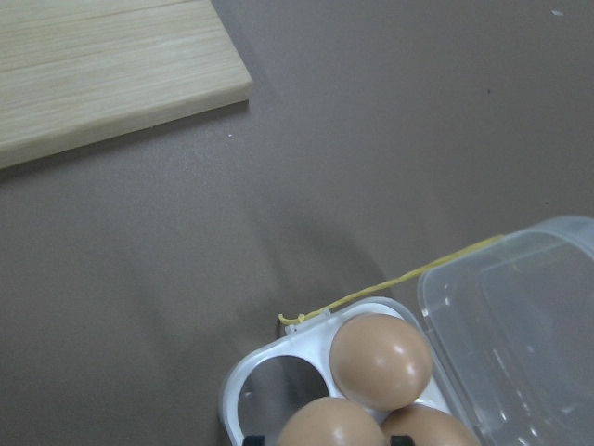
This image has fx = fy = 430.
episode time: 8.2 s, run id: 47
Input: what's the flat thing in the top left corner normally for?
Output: It looks like a wooden cutting board, normally used for chopping food on.
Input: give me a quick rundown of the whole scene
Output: A plastic container with a clear lid sits open at the bottom right of a dark grey-brown surface, with brown eggs in it and one round slot empty. A yellow cord or strip runs along its back edge. A pale wooden board is at the top left.
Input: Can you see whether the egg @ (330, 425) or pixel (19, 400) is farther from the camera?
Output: pixel (19, 400)
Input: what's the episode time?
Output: 8.2 s
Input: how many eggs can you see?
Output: Three eggs are visible, one of them only partly.
